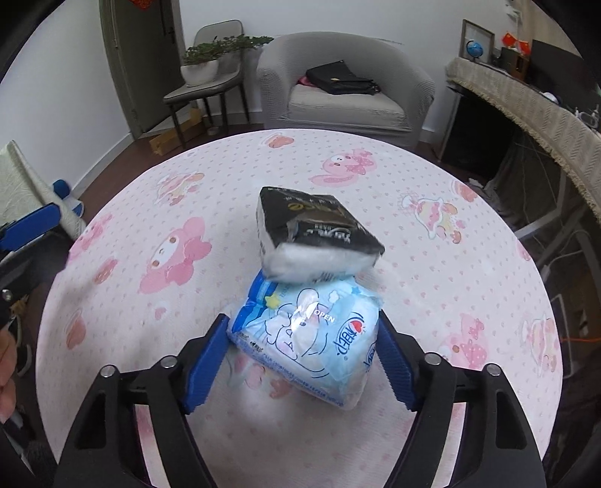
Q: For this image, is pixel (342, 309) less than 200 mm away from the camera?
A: Yep
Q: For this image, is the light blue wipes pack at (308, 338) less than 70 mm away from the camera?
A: Nope
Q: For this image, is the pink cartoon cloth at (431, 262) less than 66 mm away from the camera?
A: Nope
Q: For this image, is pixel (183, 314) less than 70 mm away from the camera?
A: Nope
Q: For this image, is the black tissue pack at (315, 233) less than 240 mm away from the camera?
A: Yep
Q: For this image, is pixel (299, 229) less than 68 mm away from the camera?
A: Nope
